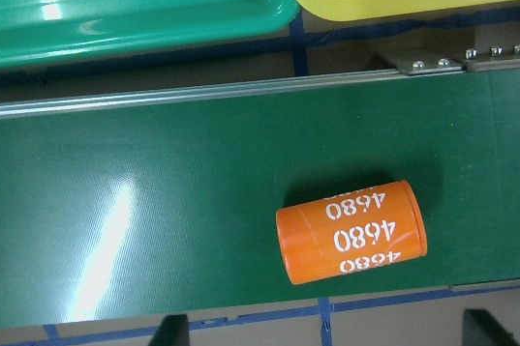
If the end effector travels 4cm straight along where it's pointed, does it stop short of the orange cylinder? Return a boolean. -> True
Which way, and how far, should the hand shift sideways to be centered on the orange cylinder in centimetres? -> 3.3cm to the right
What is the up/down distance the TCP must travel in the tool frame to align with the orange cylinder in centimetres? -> 1.0cm up
